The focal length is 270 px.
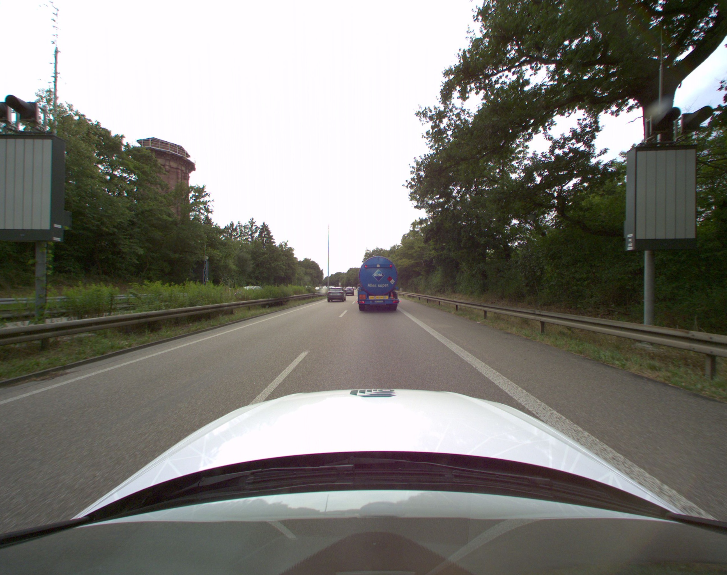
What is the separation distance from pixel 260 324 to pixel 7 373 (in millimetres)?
6984

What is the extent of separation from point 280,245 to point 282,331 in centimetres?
7345

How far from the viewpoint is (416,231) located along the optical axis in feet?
157

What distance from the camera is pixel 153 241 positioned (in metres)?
31.2

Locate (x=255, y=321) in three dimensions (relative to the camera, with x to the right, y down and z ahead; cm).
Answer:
(-535, 166, 1288)

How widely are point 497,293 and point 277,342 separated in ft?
51.2

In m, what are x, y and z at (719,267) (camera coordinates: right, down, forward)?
(9.53, -0.48, 7.40)

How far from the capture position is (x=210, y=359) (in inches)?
235

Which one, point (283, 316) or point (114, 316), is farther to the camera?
point (283, 316)

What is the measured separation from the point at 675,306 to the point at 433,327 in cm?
618

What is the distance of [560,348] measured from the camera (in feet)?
21.2

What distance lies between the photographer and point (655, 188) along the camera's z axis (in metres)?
6.27

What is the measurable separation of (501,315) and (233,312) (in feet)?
42.9

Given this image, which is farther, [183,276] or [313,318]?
[183,276]

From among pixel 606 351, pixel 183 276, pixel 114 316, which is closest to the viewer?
pixel 606 351

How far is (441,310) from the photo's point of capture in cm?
1739

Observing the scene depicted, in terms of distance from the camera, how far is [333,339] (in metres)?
8.15

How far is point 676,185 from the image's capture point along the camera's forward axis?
6229 millimetres

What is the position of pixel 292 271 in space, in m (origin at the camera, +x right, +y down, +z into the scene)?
(-21.83, -4.00, 77.84)

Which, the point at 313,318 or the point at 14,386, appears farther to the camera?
the point at 313,318

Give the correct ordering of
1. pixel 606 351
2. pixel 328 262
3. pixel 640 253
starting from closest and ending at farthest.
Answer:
pixel 606 351, pixel 640 253, pixel 328 262

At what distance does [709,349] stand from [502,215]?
31.9 ft

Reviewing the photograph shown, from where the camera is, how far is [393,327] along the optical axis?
1009 cm
